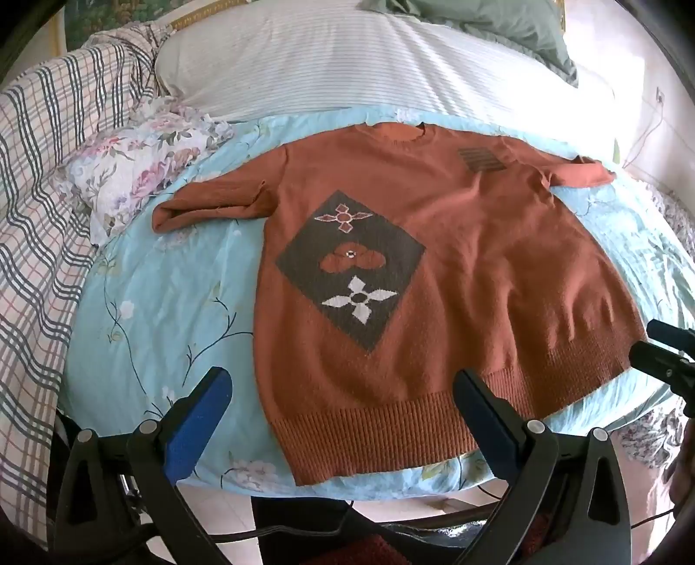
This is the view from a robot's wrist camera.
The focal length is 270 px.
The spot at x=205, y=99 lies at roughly 0.404 m from the camera.
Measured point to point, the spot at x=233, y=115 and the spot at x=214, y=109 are 0.057 m apart.
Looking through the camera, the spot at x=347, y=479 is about 0.140 m away.
